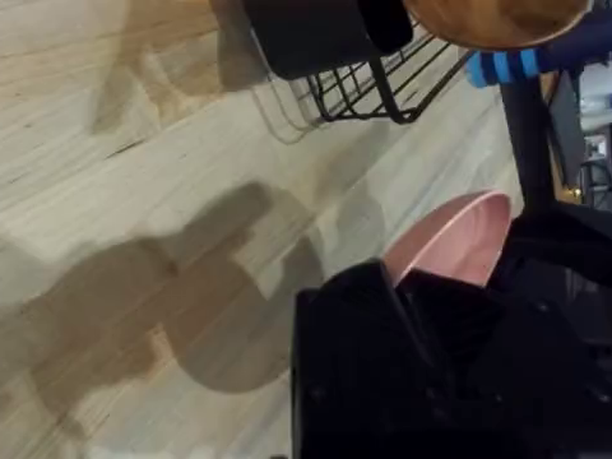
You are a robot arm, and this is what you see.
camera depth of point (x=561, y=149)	179.4 cm
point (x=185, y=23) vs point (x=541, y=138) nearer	point (x=185, y=23)
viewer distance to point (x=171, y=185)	31.9 cm
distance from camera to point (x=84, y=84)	27.5 cm
